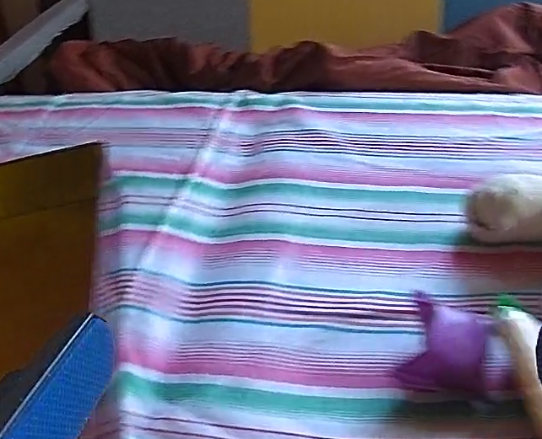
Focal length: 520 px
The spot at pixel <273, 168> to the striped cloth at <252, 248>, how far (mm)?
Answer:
approx 93 millimeters
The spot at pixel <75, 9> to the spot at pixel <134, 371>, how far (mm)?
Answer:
approx 944 millimeters
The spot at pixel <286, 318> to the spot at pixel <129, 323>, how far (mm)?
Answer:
approx 100 millimeters
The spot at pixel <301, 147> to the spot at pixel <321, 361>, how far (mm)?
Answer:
approx 215 millimeters
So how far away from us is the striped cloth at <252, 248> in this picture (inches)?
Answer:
Approximately 14.1 inches.
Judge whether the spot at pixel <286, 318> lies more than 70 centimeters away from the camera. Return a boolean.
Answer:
false
